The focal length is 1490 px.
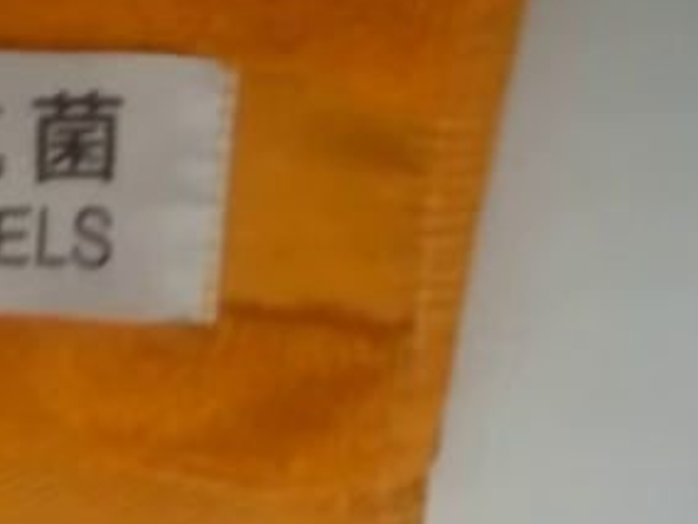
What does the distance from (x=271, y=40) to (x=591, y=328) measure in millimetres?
49

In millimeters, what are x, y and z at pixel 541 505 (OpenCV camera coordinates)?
(23, 29, 178)

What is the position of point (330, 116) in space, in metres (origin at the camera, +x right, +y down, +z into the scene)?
(-0.002, -0.016, 0.170)

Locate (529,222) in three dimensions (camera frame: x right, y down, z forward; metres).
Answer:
(0.020, -0.004, 0.171)

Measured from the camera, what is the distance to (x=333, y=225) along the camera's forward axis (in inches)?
6.77

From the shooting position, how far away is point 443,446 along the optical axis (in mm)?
180

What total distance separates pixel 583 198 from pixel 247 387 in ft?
0.144

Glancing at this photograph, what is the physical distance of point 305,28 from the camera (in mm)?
168

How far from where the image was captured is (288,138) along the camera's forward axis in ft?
0.559

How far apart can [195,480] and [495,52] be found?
0.060 meters

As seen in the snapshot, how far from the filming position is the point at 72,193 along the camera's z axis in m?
0.171

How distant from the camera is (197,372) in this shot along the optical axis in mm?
175

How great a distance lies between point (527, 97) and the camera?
168mm

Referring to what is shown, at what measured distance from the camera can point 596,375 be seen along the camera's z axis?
17.4 cm

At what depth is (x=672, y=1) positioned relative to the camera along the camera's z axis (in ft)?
0.538

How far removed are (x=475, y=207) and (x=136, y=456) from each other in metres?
0.050
